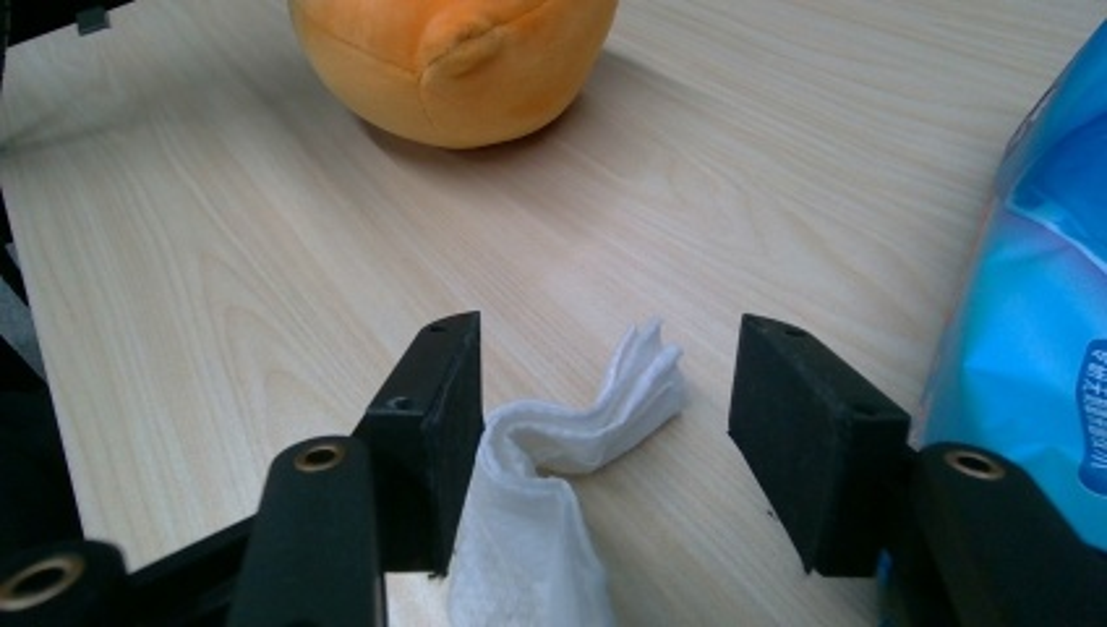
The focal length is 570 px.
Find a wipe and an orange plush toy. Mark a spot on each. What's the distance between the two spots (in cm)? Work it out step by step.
Wipe: at (528, 578), depth ≈ 14.1 cm
Orange plush toy: at (458, 71), depth ≈ 21.0 cm
Gap across the image ≈ 15.8 cm
Depth gap = 21.0 - 14.1 = 6.9 cm
Distance = √(gap across the image² + depth gap²) = √(15.8² + 6.9²) = 17.2 cm
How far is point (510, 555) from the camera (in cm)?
14.4
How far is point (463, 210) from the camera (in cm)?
24.7
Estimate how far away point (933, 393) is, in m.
0.13
